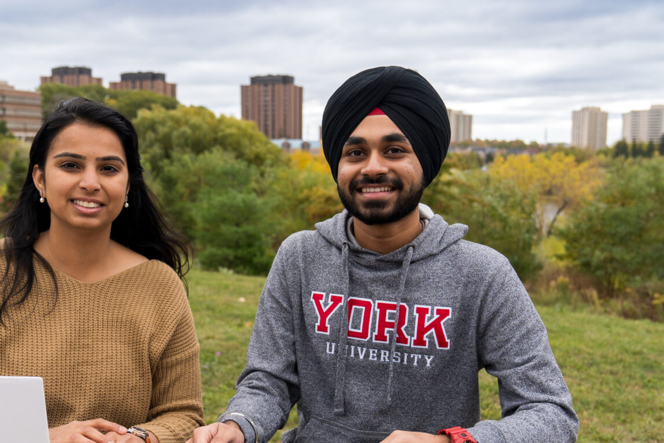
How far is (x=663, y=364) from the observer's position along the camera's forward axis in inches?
267

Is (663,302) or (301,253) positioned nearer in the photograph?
(301,253)

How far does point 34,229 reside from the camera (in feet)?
7.80

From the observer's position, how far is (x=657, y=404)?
568 cm

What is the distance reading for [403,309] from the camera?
2138 millimetres

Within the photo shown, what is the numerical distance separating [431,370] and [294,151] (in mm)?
38467

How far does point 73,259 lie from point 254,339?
67cm

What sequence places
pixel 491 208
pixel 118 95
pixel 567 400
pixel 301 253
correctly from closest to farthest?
pixel 567 400 < pixel 301 253 < pixel 491 208 < pixel 118 95

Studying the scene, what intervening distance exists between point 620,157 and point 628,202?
166 inches

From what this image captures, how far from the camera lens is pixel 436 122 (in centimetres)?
223

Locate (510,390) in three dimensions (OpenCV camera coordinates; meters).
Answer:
(0.49, 0.47, 1.98)

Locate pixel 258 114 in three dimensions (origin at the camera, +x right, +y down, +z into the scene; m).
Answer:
(-8.02, -11.46, 77.29)

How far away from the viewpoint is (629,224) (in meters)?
15.7

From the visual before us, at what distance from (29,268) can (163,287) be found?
0.44 metres

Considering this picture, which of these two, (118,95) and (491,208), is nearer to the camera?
(491,208)

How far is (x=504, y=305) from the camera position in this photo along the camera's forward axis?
2.06 metres

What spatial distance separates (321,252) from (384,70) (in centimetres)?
59

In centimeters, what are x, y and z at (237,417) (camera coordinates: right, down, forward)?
(-26, 53, 187)

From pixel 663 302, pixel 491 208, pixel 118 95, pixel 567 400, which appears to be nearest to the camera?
pixel 567 400

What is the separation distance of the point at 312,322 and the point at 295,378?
0.63 feet

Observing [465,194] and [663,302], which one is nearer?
[663,302]

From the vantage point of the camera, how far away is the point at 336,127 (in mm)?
2203

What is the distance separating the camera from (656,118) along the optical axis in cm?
3408
